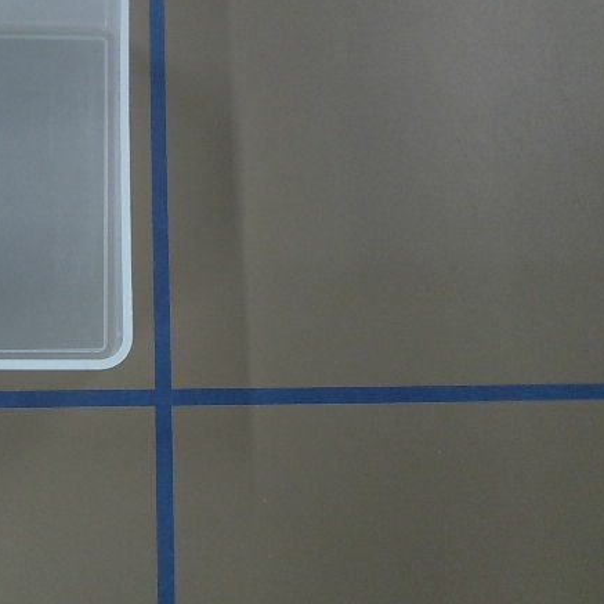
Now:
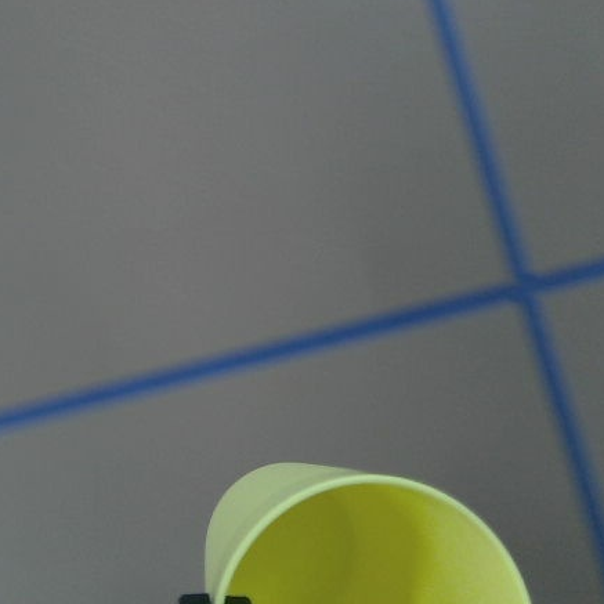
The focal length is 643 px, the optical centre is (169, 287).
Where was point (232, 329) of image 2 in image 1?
[564, 344]
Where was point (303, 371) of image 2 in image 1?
out of view
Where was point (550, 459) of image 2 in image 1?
out of view
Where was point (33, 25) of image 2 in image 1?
[442, 58]
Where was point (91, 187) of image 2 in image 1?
[466, 195]
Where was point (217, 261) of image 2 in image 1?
[560, 284]
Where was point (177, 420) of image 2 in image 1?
[505, 411]
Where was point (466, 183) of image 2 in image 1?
out of view
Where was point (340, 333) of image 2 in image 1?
out of view
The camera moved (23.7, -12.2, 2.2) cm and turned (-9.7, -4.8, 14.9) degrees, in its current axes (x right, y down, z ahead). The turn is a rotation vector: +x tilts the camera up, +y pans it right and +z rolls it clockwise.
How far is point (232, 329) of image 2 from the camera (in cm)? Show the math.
In image 1: (564, 344)
Lens distortion: small
Corrected for the turn = (564, 344) rotated by (9.7, 4.8, -14.9) degrees = (635, 118)
Disparity in x = 635 - 232 = 403 px
Pixels from centre = 635 - 169 = 466 px
Depth = (focal length * move right - pixels from centre * move ahead) / disparity = (643 * 23.7 - 466 * 2.2) / 403 = (15239.1 - 1025.2) / 403 = 14213.9 / 403 = 35.3 cm
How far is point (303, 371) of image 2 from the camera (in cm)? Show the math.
In image 1: out of view, so can't triangulate
Estimated depth ~ 34.9 cm
